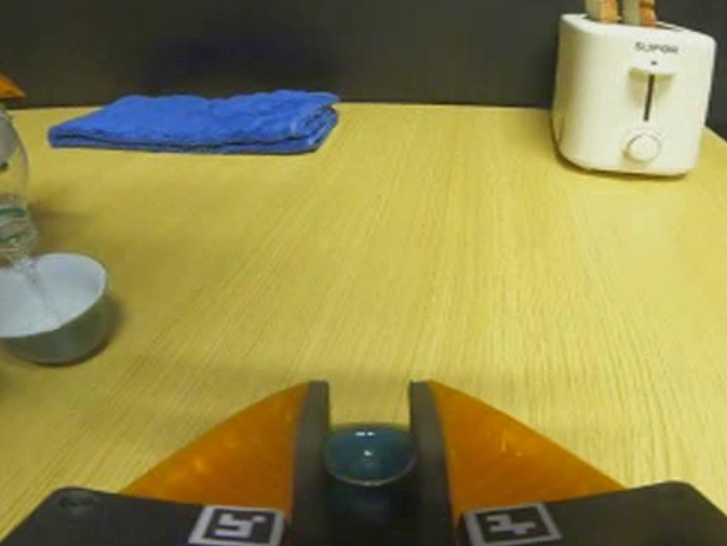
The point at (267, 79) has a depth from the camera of 26.5 inches.
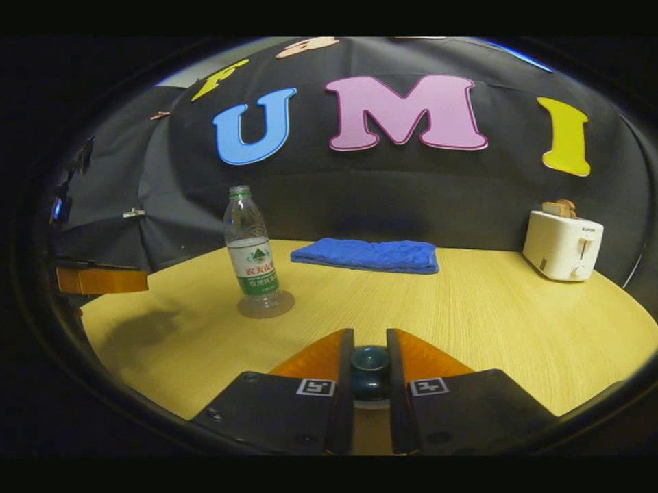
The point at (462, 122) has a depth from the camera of 14.8 inches.
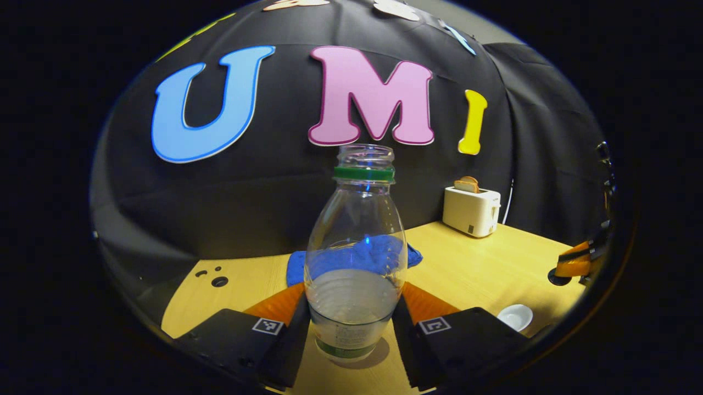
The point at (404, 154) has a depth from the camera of 15.6 inches.
